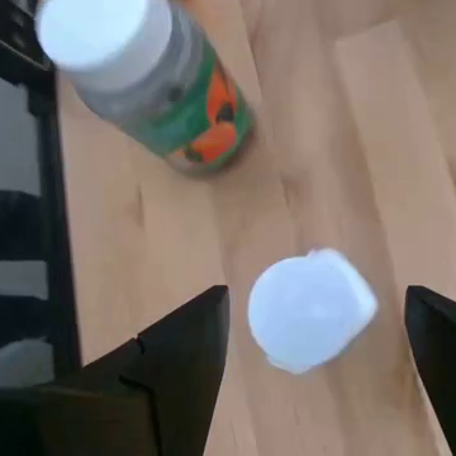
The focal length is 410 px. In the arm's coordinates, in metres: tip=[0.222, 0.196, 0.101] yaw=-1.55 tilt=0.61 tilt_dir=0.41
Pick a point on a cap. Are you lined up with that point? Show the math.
Cap: pixel (310, 310)
Going straight down, the gripper lands at: (342, 302)
Gap right in the image ≈ -0.011 m
Gap up in the image ≈ -0.003 m
Image right, in the arm's axes = (cos(yaw), sin(yaw)) = (cos(-1.55), sin(-1.55)) = (0.021, -1.000)
Image up, in the arm's axes = (-sin(yaw), cos(yaw)) = (1.000, 0.021)
Move = gap right × image right + gap up × image up = -0.011 × (0.021, -1.000) + (-0.003) × (1.000, 0.021) = (-0.003, 0.011) m
New position = tip + move = (0.222, 0.196) + (-0.003, 0.011) = (0.219, 0.207) m
Distance to move = √((-0.003)² + 0.011²) = 0.011 m
Lined up (within 0.02 m)? 0.011 < 0.02, so yes
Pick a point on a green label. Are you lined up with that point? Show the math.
Green label: pixel (185, 112)
Going straight down, the gripper lands at: (342, 302)
Gap right in the image ≈ -0.071 m
Gap up in the image ≈ 0.087 m
Image right, in the arm's axes = (cos(yaw), sin(yaw)) = (cos(-1.55), sin(-1.55)) = (0.021, -1.000)
Image up, in the arm's axes = (-sin(yaw), cos(yaw)) = (1.000, 0.021)
Move = gap right × image right + gap up × image up = -0.071 × (0.021, -1.000) + 0.087 × (1.000, 0.021) = (0.086, 0.073) m
New position = tip + move = (0.222, 0.196) + (0.086, 0.073) = (0.308, 0.269) m
Distance to move = √(0.086² + 0.073²) = 0.113 m
Lined up (within 0.02 m)? 0.113 ≥ 0.02, so no
